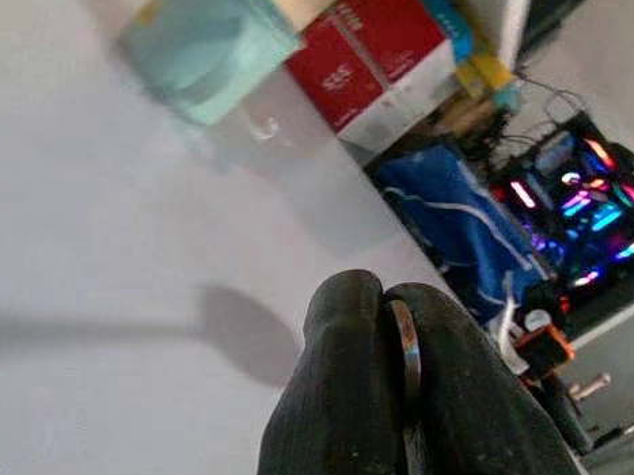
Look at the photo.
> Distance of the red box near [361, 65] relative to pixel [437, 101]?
approx. 0.300 m
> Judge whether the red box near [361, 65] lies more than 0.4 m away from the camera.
yes
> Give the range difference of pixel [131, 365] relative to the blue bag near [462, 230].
approx. -0.648 m
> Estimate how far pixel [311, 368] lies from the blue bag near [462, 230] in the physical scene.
approx. 0.778 m
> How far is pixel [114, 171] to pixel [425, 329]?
approx. 0.186 m
